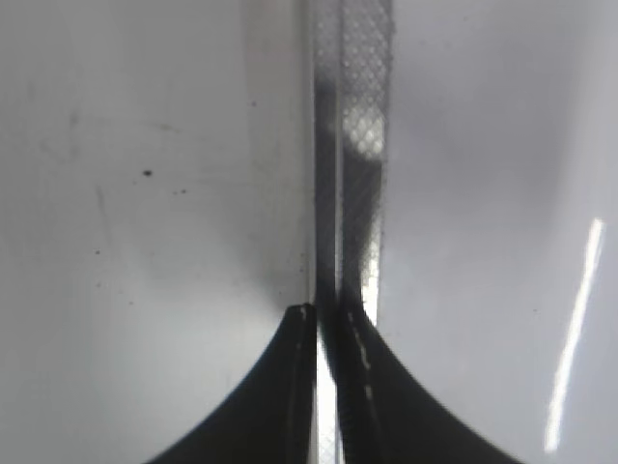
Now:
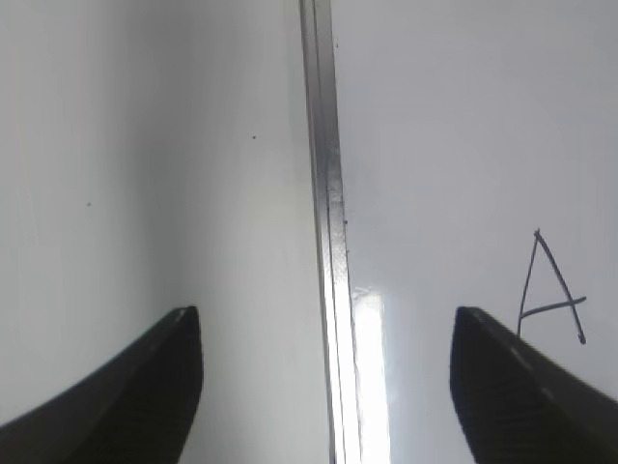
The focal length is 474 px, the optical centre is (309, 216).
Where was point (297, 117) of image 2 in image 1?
[275, 112]
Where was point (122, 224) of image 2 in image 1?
out of view
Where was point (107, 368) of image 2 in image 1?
on the gripper
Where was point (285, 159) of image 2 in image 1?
[239, 225]
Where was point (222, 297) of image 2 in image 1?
out of view
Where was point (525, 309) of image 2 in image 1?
out of view
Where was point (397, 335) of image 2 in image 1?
out of view
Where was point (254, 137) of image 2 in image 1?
[149, 166]
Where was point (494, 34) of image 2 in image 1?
out of view
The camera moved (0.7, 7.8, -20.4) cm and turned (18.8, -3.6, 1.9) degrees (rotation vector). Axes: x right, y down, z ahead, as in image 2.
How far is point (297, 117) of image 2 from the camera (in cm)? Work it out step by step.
Match in image 1: (275, 112)
Lens distortion: small
Corrected for the turn = (275, 112) rotated by (-18.8, 3.6, -1.9) degrees = (305, 270)
Disparity in y = 270 - 117 = 153 px
Pixels from centre = 270 - 216 = 54 px
Depth = (focal length × move down - pixels from centre × move ahead) / disparity = (474 × 7.8 - 54 × (-20.4)) / 153 = (3697.2 - (-1101.6)) / 153 = 4798.8 / 153 = 31.4 cm
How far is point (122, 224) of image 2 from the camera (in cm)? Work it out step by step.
Match in image 1: out of view, so can't triangulate
Depth by eye ≈ 31.2 cm
